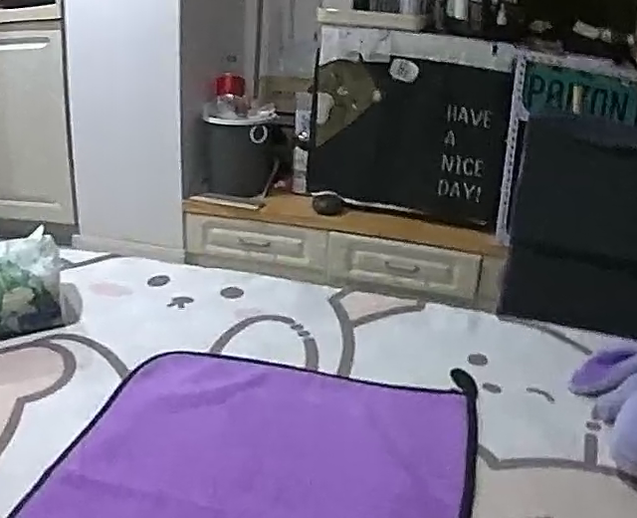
the surface at x=381, y=463–the surface at x=161, y=285 distance (m): 0.36
the surface at x=169, y=145 z distance from camera (m): 2.43
Euclidean the surface at x=169, y=145–the surface at x=59, y=161 (m): 0.48
